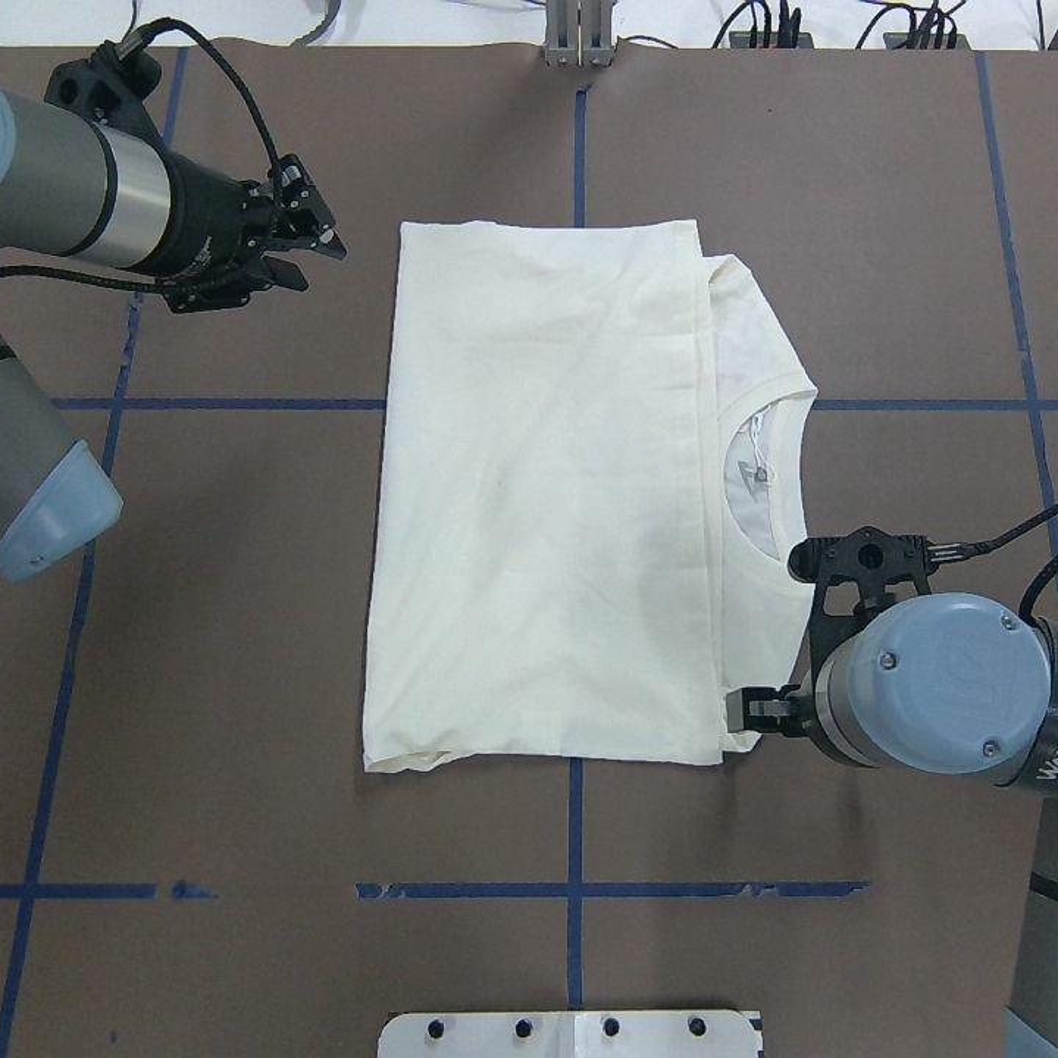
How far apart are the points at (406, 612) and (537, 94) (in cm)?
54.8
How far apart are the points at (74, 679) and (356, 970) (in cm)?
32.0
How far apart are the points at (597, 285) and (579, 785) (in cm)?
43.4
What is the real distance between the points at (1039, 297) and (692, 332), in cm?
32.3
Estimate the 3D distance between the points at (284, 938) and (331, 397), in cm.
44.0
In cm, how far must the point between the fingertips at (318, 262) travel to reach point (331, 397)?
16.2
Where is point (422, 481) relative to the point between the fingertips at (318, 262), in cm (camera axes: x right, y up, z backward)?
6.1, -15.8, -9.5
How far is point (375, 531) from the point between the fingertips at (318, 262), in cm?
22.1
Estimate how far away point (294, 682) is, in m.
0.811
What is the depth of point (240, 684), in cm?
80.9
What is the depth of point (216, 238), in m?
0.615
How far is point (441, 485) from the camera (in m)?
0.852
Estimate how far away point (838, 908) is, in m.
0.758
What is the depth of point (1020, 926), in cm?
75.5
